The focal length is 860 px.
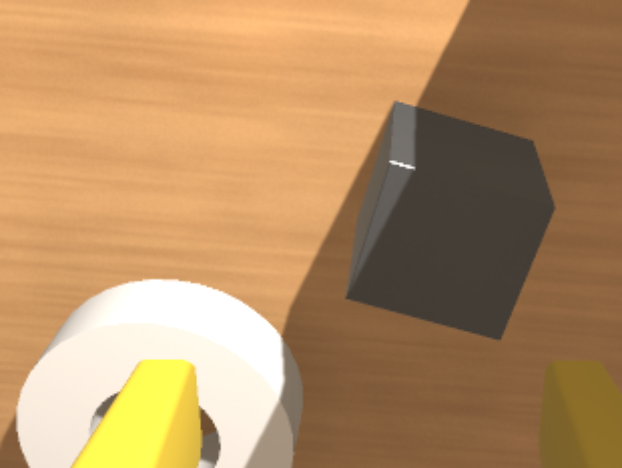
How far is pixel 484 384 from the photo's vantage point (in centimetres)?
22.3

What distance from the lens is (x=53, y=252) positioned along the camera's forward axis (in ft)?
0.716

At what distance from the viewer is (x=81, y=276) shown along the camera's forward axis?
221 millimetres

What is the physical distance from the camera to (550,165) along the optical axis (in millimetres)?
192

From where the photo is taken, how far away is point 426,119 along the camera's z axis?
184 mm

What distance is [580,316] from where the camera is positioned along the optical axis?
21.0 centimetres

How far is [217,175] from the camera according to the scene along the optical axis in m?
0.203

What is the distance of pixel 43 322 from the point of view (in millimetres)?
229

